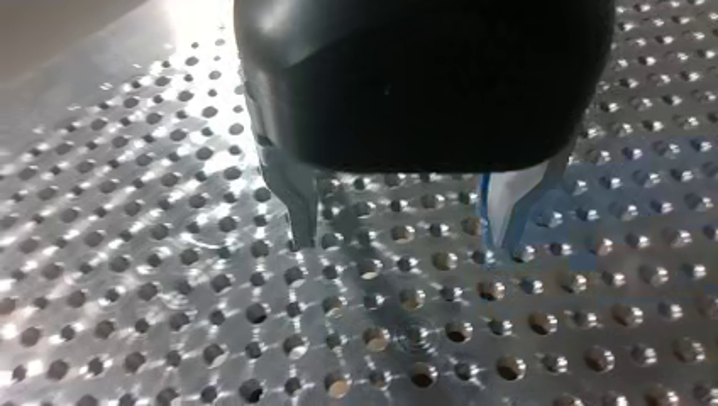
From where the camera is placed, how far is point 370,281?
192 mm

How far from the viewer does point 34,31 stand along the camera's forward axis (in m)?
0.32

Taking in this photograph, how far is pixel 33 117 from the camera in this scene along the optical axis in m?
0.27

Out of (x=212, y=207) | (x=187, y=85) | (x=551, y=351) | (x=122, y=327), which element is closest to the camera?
(x=551, y=351)

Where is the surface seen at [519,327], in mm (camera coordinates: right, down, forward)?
(53, 37, 176)

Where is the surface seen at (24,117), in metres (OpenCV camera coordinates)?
(-0.177, -0.053, 0.268)

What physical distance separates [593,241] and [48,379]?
0.668 feet

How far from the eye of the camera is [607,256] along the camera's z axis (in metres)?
0.19

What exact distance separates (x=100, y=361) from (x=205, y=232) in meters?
0.06

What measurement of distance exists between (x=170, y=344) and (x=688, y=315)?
179mm

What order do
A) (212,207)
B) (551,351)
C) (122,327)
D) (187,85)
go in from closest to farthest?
1. (551,351)
2. (122,327)
3. (212,207)
4. (187,85)

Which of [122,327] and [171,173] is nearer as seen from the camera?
[122,327]

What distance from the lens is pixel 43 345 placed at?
19.1 cm

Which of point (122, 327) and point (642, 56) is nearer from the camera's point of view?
point (122, 327)

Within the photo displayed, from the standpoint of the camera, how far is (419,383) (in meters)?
0.17

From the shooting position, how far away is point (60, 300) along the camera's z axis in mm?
201

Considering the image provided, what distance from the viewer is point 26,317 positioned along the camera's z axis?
198 millimetres

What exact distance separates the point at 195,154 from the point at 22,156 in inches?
3.47

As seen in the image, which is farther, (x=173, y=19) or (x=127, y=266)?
(x=173, y=19)

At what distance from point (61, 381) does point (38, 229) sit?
76 mm

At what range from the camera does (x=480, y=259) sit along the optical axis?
0.19m

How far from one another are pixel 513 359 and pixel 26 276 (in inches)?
7.55

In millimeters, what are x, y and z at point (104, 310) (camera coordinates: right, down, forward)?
(-99, 35, 196)
